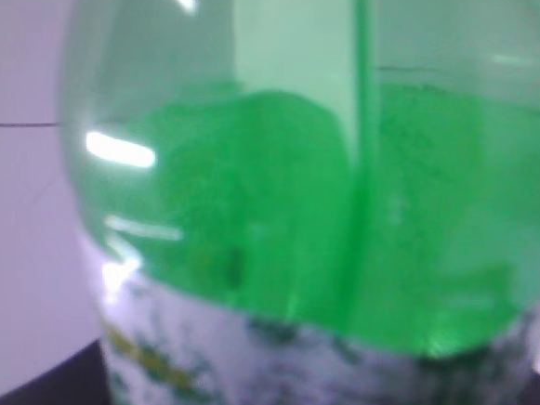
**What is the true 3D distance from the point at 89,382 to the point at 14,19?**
39.4 centimetres

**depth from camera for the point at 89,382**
7.1 centimetres

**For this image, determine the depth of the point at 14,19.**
37.4 centimetres

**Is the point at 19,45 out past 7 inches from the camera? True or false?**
true

